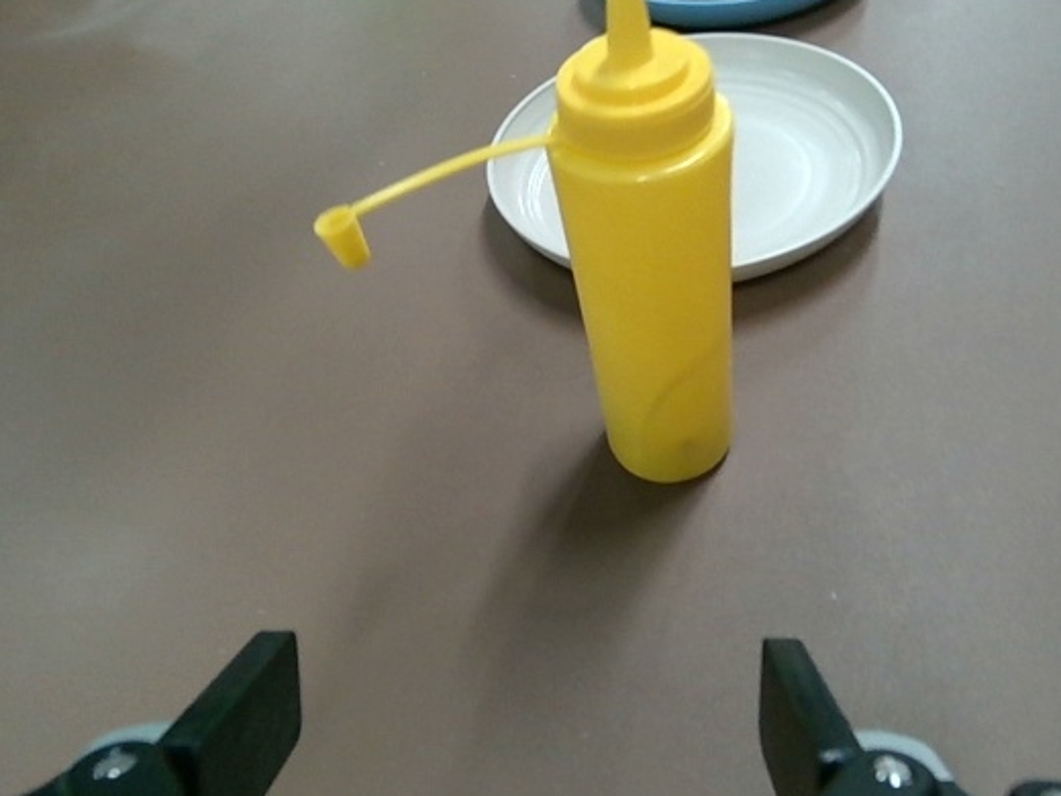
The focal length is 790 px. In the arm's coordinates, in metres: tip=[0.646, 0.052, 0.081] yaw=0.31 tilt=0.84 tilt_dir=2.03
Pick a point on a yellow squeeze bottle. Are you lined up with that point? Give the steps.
Yellow squeeze bottle: at (645, 262)
Where the gripper would land if it went straight down: (600, 760)
Error right in the picture ≈ 0.031 m
Error up in the picture ≈ 0.095 m
Picture right, in the arm's axes = (cos(yaw), sin(yaw)) = (cos(0.31), sin(0.31)) = (0.952, 0.305)
Picture up, in the arm's axes = (-sin(yaw), cos(yaw)) = (-0.305, 0.952)
Move = error right * picture right + error up * picture up = 0.031 * (0.952, 0.305) + 0.095 * (-0.305, 0.952) = (0.001, 0.100) m
Target = tip + move = (0.646, 0.052) + (0.001, 0.100) = (0.647, 0.152) m
Length of the move = sqrt(0.001^2 + 0.100^2) = 0.100 m
Lined up (within 0.02 m)? 0.100 >= 0.02, so no
